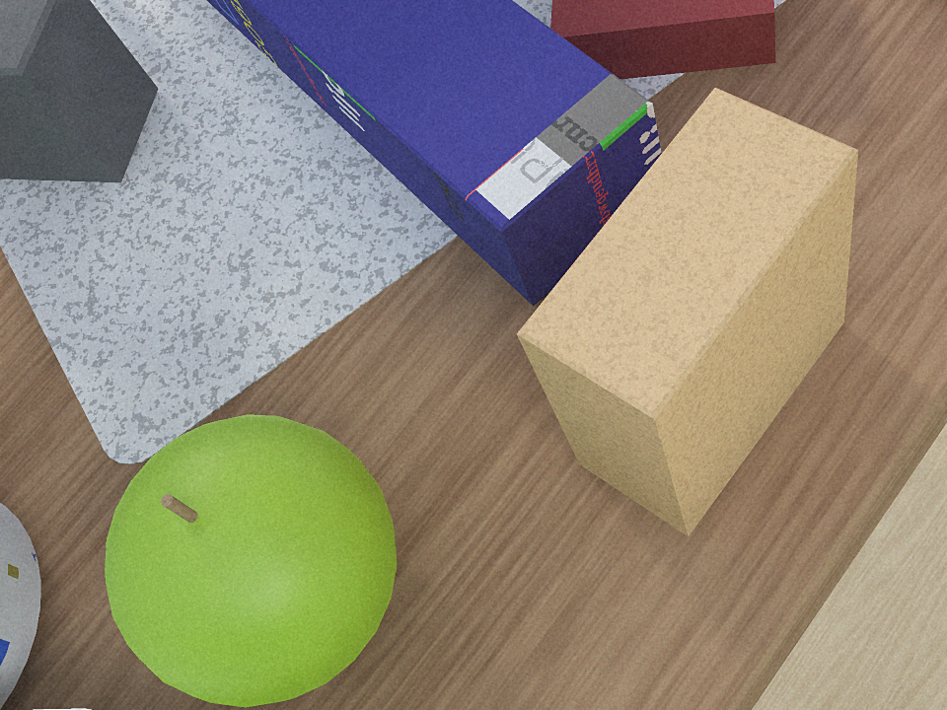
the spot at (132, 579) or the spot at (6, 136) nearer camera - The spot at (132, 579)
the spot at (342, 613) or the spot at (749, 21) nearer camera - The spot at (342, 613)
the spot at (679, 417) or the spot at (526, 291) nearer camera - The spot at (679, 417)
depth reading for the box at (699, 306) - 7.7 inches
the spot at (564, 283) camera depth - 8.1 inches
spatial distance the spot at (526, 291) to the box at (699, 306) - 3.5 inches
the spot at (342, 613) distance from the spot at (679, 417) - 3.1 inches
